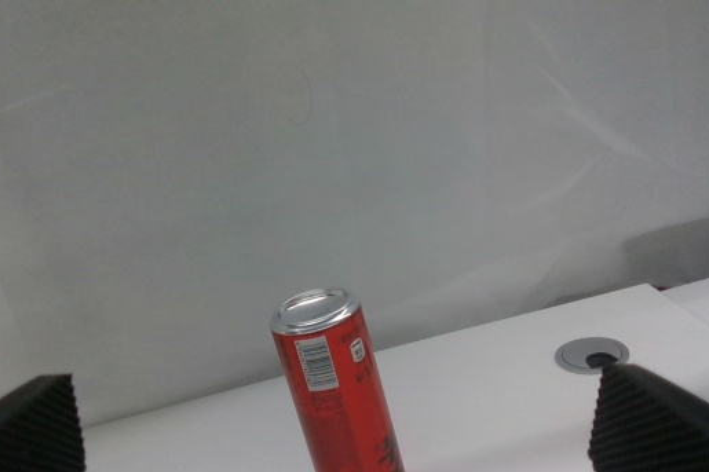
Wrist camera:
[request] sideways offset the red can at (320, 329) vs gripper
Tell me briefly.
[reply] Close to 4 millimeters to the left.
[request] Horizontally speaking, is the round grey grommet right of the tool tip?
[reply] Yes
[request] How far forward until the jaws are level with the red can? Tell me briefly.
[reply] Still 200 millimeters.
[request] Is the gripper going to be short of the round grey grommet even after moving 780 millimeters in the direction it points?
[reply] No
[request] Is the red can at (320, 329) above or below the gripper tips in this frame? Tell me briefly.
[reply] The red can at (320, 329) appears above the gripper tips in the frame.
